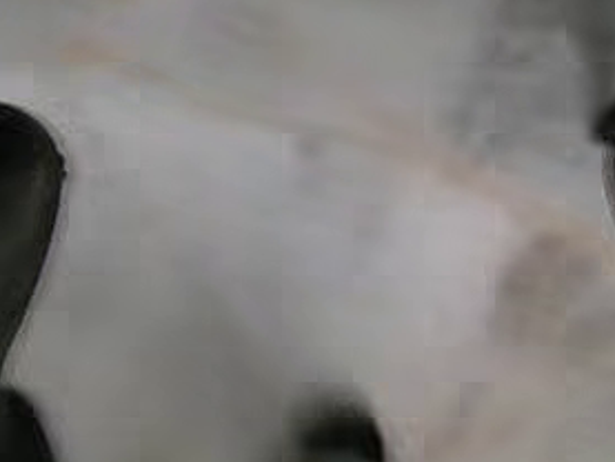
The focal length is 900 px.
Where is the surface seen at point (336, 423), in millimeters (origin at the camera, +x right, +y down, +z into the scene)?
(20, 135, 634)

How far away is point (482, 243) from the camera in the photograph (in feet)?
2.10

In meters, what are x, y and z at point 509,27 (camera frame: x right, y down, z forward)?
(0.142, -0.144, 0.640)

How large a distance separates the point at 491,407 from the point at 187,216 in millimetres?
254

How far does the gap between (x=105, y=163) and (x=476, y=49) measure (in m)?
0.28

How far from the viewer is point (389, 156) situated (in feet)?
2.10

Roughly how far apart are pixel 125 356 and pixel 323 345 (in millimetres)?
141

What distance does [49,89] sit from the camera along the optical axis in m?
0.64

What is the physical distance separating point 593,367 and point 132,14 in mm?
412

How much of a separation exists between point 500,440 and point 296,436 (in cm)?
14.4

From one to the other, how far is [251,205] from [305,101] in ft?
0.27

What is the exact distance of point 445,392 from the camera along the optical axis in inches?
25.15

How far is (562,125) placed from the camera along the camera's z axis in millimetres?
639

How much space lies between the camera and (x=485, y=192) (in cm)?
63.9

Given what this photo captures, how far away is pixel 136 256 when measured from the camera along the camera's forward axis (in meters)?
0.64

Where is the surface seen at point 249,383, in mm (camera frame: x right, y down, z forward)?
(-41, 108, 640)

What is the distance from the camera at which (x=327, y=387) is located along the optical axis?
64.0 cm

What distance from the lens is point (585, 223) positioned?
63.7cm
